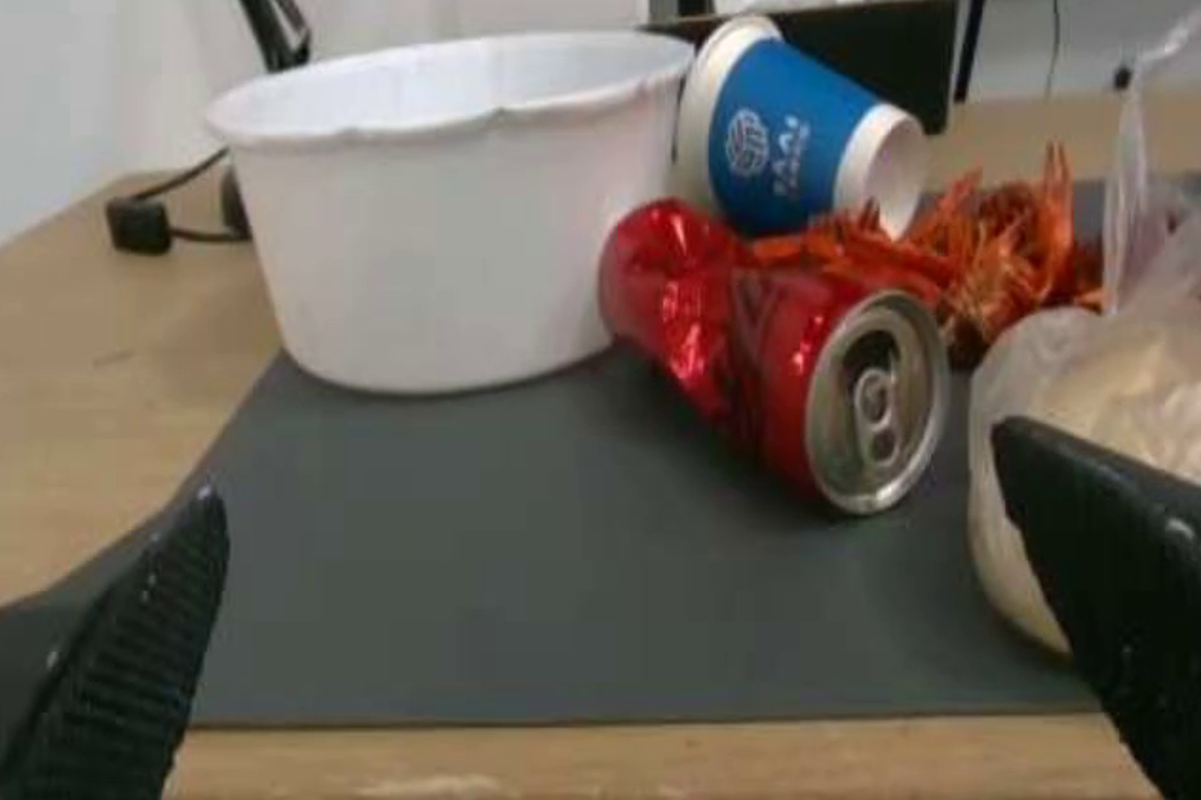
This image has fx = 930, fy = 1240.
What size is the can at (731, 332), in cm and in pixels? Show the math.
Actual size ≈ 13.3 cm
Edge pixels: (601, 267), (940, 436)
Size in pixels = sqrt((940 - 601)^2 + (436 - 267)^2) = 379 px
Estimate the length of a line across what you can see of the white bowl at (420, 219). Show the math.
Actual size ≈ 17.6 cm
Edge pixels: (257, 239), (668, 190)
Size in pixels = sqrt((668 - 257)^2 + (239 - 190)^2) = 414 px
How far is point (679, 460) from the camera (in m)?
0.325
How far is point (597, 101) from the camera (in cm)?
35.1
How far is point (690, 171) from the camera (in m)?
0.533
